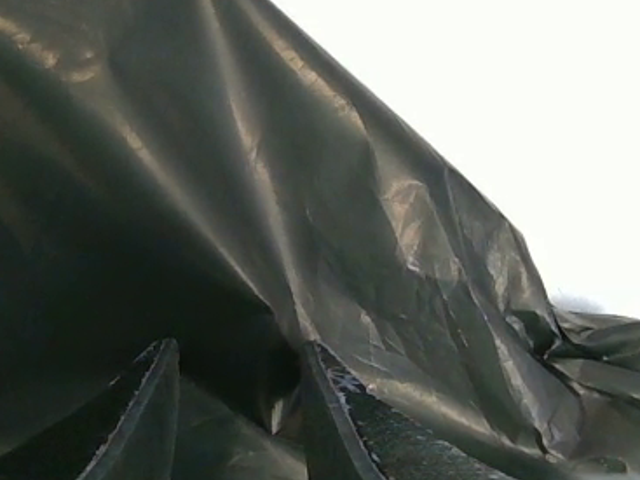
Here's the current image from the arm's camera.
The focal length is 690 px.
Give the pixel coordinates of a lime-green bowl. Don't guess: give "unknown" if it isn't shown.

unknown

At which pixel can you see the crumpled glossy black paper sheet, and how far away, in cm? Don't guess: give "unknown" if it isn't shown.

(32, 163), 13.4 cm

